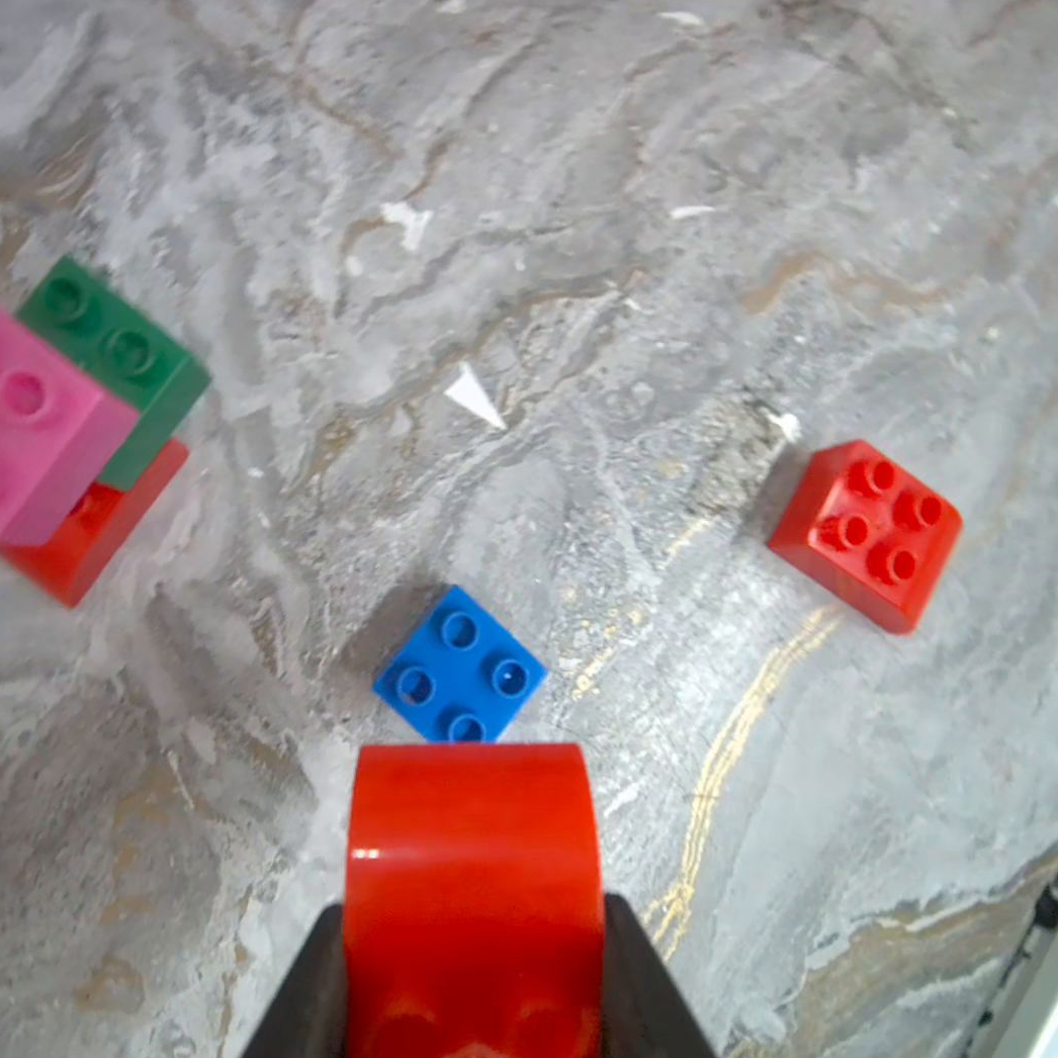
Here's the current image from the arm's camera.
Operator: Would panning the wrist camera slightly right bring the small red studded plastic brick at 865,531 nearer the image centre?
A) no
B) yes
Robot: B) yes
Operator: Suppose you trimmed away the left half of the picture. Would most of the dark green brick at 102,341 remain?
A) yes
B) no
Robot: B) no
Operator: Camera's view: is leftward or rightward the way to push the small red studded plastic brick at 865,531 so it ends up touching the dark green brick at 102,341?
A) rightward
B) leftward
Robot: B) leftward
